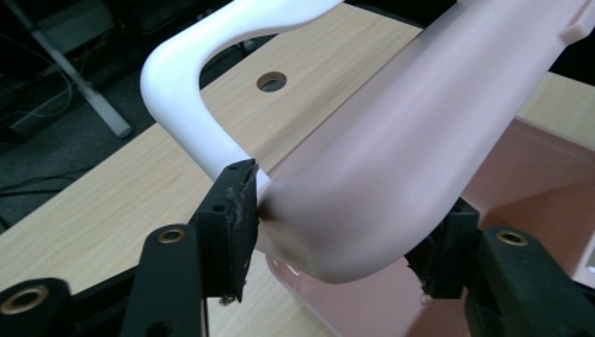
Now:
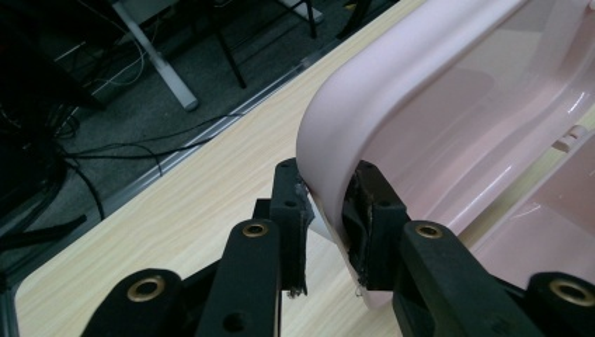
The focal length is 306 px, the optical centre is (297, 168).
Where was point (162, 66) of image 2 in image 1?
[92, 96]
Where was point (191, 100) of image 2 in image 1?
[125, 127]
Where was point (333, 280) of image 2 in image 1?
hidden
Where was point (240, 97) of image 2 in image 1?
hidden
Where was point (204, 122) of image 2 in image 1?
hidden
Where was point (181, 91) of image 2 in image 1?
[114, 120]
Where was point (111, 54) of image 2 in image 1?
[34, 85]
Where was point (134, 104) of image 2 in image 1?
[60, 136]
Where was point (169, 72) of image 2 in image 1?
[100, 101]
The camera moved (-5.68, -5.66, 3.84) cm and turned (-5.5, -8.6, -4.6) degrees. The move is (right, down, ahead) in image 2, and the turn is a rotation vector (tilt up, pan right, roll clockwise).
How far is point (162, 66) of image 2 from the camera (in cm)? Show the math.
Same point in image 1: (92, 96)
Lens distortion: small
With the camera's turn undone = (92, 96) rotated by (5.5, 8.6, 4.6) degrees = (155, 58)
Shift in y = 58 - 66 = -8 px, too small to triangulate
Depth by eye ≈ 152.7 cm
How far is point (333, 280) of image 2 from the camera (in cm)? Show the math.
Same point in image 1: hidden, so can't triangulate
Depth by eye ≈ 31.6 cm
